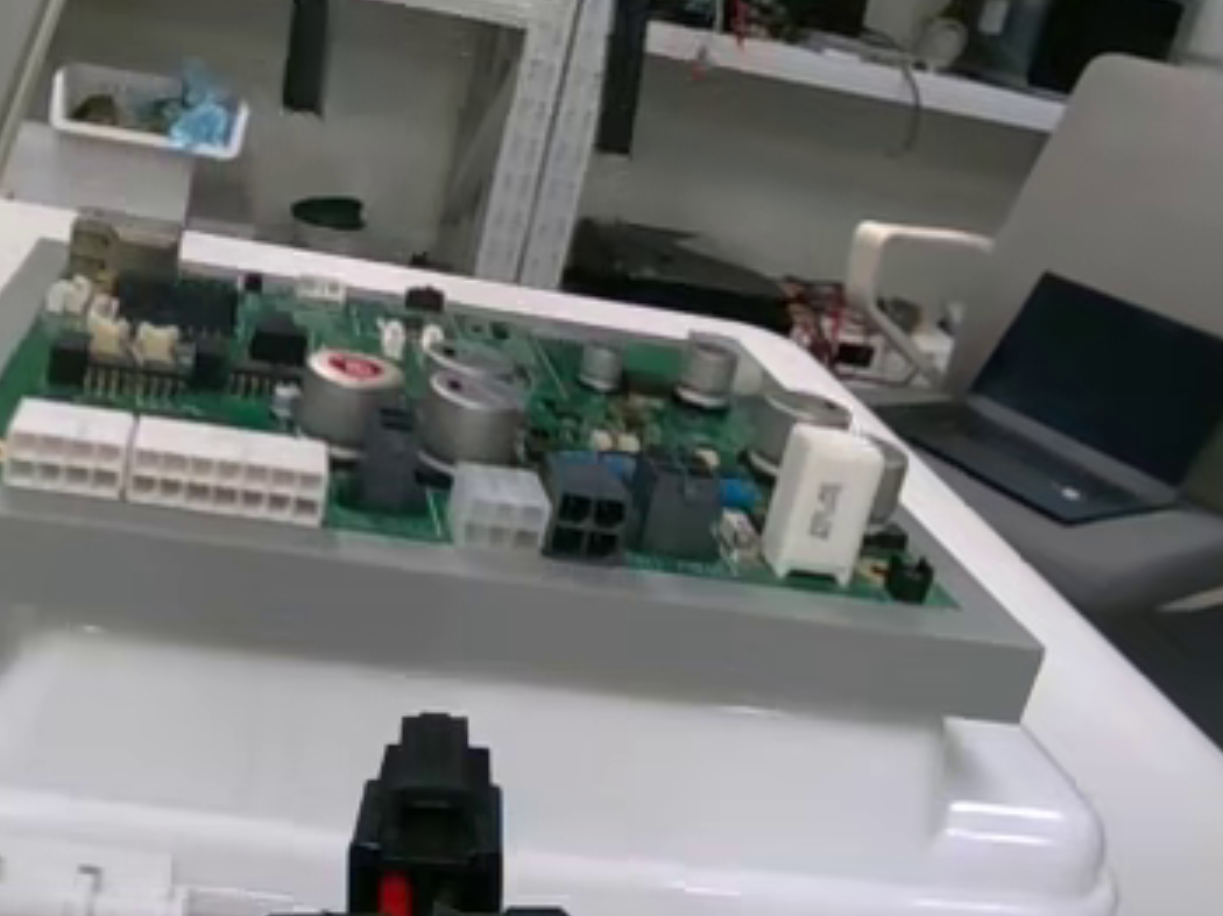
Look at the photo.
Q1. Jaw opening for the white multi-pin connector at (40,445) (mm)? Roughly is fine. Answer in a sentence.
A1. In reality, the white multi-pin connector at (40,445) is 19 millimeters wide.

Q2. So how far away from us is the green circuit board in this picture (mm)? Roughly is fine. Answer in a sentence.
A2. The camera's distance to the green circuit board comes out to 304 millimeters.

